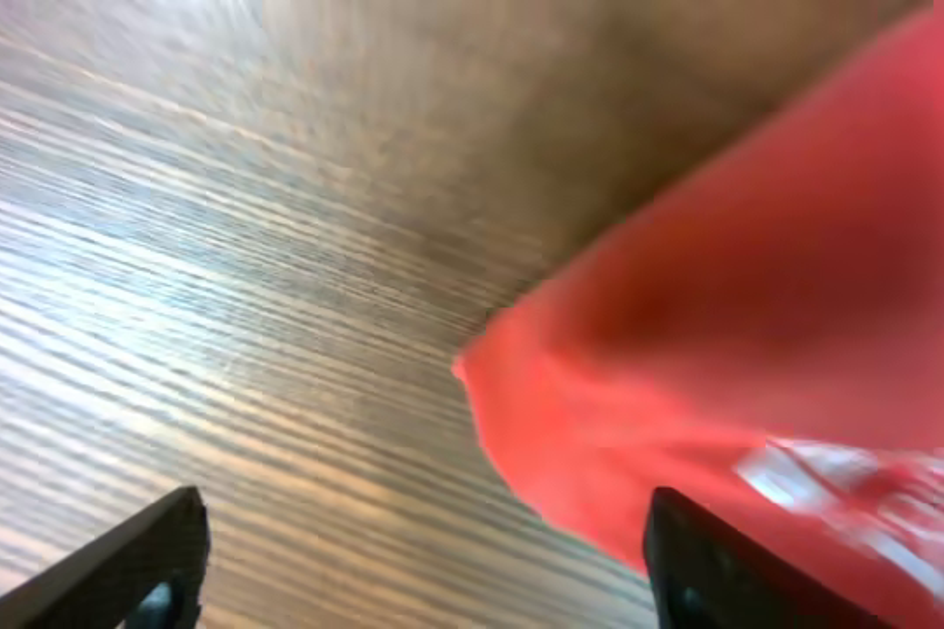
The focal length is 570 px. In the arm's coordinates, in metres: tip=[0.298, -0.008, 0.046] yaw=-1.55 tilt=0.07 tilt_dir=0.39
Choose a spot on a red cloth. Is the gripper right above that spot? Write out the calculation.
Red cloth: pixel (738, 364)
Where the gripper would land: (433, 362)
Error right in the image ≈ 0.079 m
Error up in the image ≈ 0.001 m
Image right, in the arm's axes = (cos(yaw), sin(yaw)) = (cos(-1.55), sin(-1.55)) = (0.021, -1.000)
Image up, in the arm's axes = (-sin(yaw), cos(yaw)) = (1.000, 0.021)
Move = error right × image right + error up × image up = 0.079 × (0.021, -1.000) + 0.001 × (1.000, 0.021) = (0.003, -0.079) m
New position = tip + move = (0.298, -0.008) + (0.003, -0.079) = (0.301, -0.087) m
Distance to move = √(0.003² + (-0.079)²) = 0.079 m
Lined up (within 0.02 m)? 0.079 ≥ 0.02, so no
